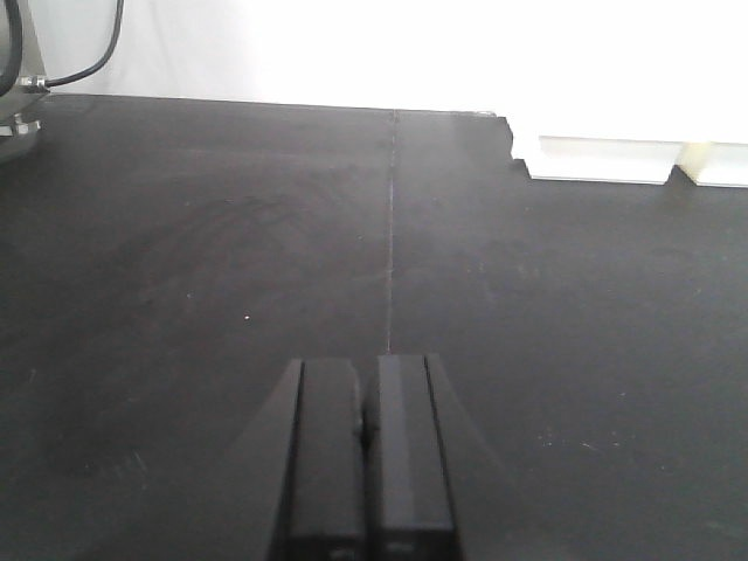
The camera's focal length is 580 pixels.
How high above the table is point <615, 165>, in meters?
Its height is 0.019 metres.
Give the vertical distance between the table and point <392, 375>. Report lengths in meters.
Its height is 0.166 metres.
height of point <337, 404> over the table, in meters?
Its height is 0.164 metres.
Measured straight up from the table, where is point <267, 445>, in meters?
It's 0.169 metres up.
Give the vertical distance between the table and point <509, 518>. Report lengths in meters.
It's 0.174 metres up.
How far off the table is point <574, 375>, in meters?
It's 0.000 metres up.
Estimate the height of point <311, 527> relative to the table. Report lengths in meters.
Its height is 0.170 metres.
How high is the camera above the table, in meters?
It's 0.239 metres up.
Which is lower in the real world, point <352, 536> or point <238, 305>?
Point <238, 305> is lower.
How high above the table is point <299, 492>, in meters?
It's 0.168 metres up.
